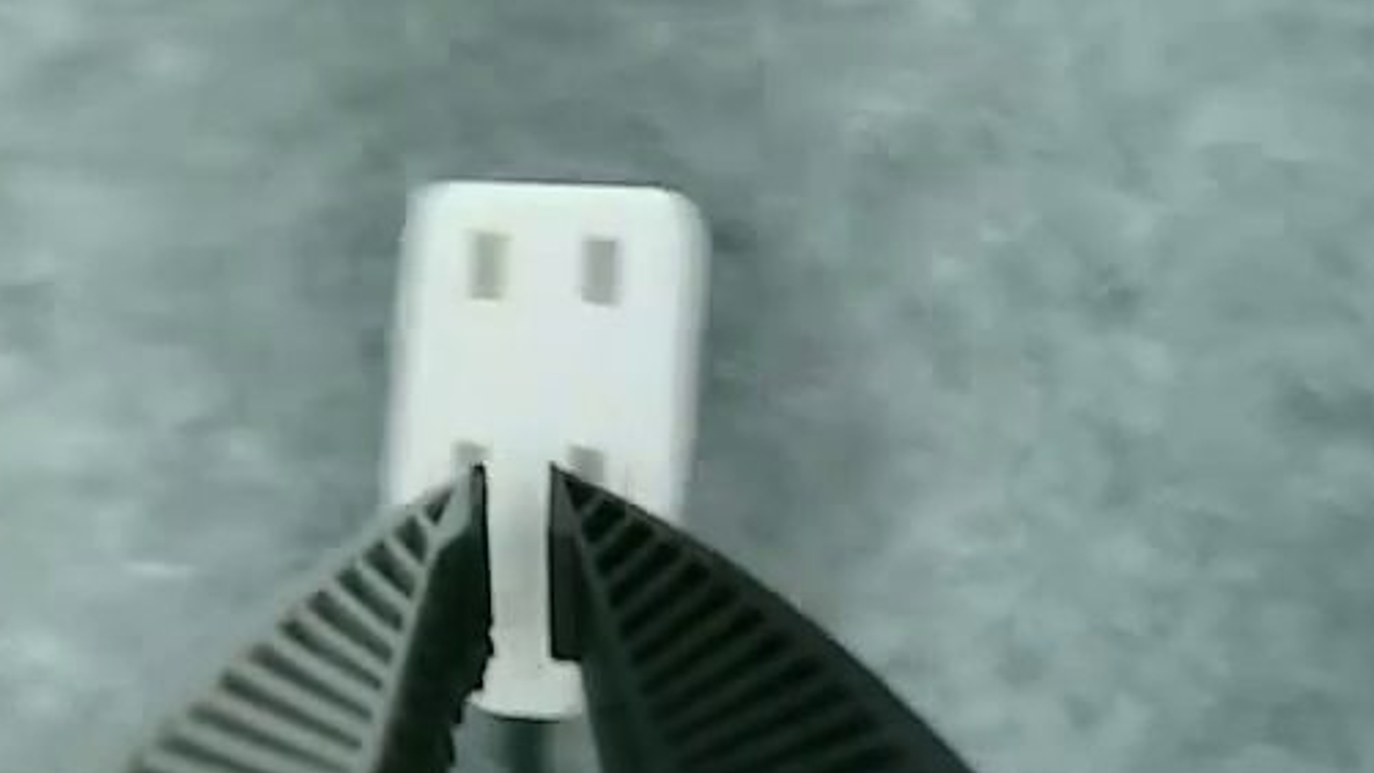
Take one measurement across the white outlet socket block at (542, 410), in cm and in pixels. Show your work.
True size ≈ 5.8 cm
Edges: (518, 717), (560, 184)
Size in pixels = sqrt((560 - 518)^2 + (717 - 184)^2) = 535 px
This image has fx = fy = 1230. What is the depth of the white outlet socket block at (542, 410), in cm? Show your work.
Distance from the camera = focal length * true size / size in pixels = 1230 * 5.8 / 535 = 13.3 cm
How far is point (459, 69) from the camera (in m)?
0.149
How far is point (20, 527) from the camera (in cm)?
14.2
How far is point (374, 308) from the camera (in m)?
0.147
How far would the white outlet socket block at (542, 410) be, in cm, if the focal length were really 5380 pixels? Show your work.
Distance from the camera = focal length * true size / size in pixels = 5380 * 5.8 / 535 = 58.3 cm
